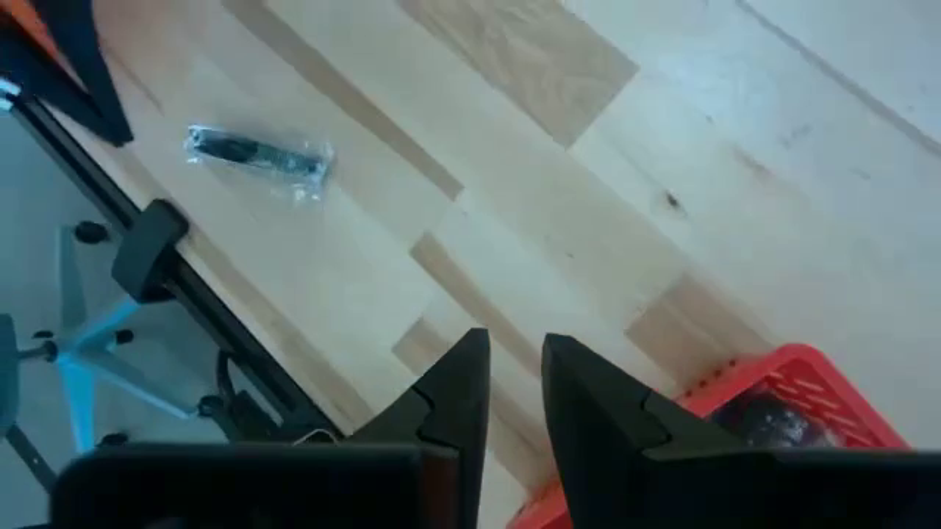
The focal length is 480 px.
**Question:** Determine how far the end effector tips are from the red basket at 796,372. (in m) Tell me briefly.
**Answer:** 0.112 m.

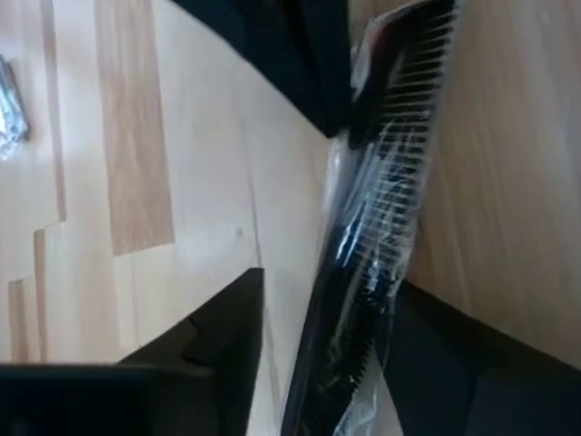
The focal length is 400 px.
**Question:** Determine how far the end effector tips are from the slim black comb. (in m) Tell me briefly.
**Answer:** 0.024 m.

